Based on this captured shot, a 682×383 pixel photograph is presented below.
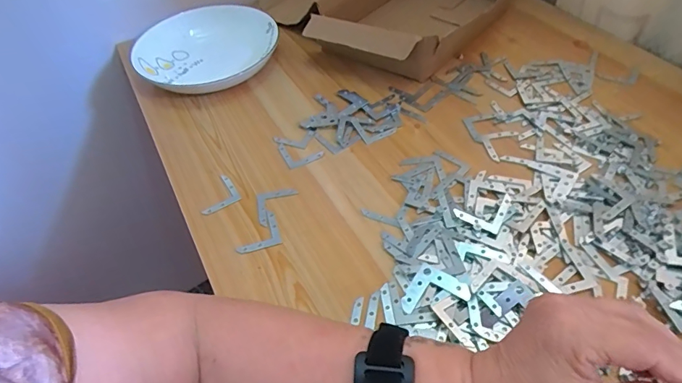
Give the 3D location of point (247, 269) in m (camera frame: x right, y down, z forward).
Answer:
(-0.086, 0.071, 0.389)

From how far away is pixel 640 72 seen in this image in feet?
1.84

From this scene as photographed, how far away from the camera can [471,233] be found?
1.287 feet

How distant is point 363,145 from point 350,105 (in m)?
0.07

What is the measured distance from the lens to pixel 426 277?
0.36 meters

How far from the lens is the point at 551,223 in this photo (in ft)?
1.31

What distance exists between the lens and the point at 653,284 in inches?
13.94

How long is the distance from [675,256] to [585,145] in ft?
0.49

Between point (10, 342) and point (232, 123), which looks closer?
point (10, 342)

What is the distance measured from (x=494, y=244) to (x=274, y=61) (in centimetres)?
39.5

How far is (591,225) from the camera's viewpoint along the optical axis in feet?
1.30

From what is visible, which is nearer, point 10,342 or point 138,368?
point 10,342

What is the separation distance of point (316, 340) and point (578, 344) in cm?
14.8

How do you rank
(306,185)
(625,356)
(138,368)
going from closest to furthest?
(625,356) → (138,368) → (306,185)

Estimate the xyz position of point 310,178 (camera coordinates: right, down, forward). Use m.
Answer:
(-0.033, -0.014, 0.464)

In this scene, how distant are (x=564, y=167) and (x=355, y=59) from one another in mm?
288

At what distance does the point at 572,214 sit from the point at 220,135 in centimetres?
38.8

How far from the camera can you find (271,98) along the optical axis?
1.872 ft

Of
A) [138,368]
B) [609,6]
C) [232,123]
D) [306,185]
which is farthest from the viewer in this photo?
[609,6]

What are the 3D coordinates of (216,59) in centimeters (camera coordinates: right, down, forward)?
(-20.0, -21.2, 68.3)

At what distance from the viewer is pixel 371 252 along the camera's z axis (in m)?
0.39

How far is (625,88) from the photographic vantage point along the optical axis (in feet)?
1.77

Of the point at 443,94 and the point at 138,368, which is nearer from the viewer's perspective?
the point at 138,368
